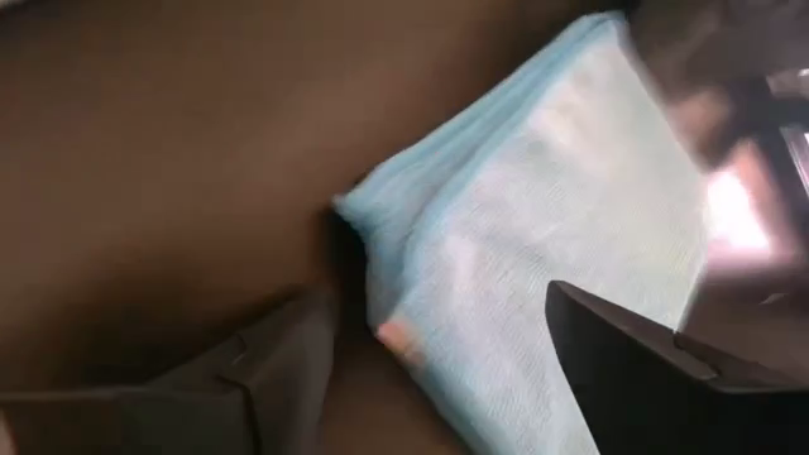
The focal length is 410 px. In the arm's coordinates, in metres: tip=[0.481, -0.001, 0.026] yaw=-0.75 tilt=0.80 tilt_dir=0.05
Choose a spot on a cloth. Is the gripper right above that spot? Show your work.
Cloth: at (544, 194)
Going straight down, the gripper lands at: (423, 303)
Offset right in the image ~ 0.062 m
Offset up in the image ~ 0.043 m
Image right, in the arm's axes = (cos(yaw), sin(yaw)) = (cos(-0.75), sin(-0.75)) = (0.732, -0.682)
Image up, in the arm's axes = (-sin(yaw), cos(yaw)) = (0.682, 0.732)
Move = offset right * image right + offset up * image up = 0.062 * (0.732, -0.682) + 0.043 * (0.682, 0.732) = (0.075, -0.011) m
Goal = tip + move = (0.481, -0.001) + (0.075, -0.011) = (0.556, -0.012) m
Distance to move = sqrt(0.075**2 + (-0.011)**2) = 0.076 m
Lined up (within 0.02 m)? 0.076 >= 0.02, so no
